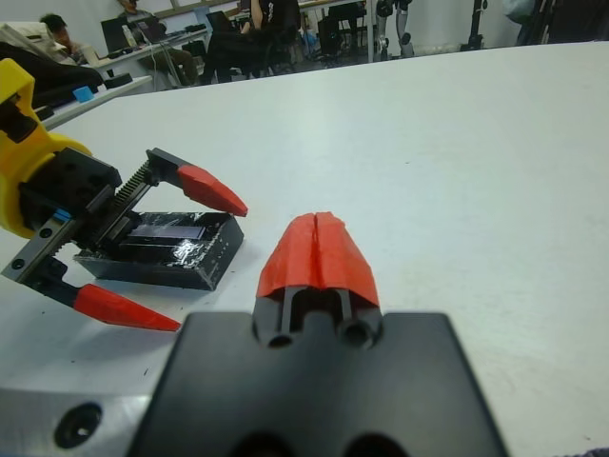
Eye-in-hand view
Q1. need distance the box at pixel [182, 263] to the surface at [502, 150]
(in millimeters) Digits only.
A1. 281

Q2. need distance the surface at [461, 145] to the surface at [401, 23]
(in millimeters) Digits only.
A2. 3017

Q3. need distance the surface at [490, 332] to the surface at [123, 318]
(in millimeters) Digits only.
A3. 188

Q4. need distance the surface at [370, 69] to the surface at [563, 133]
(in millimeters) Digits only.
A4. 415

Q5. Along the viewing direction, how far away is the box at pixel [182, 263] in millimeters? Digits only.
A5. 183

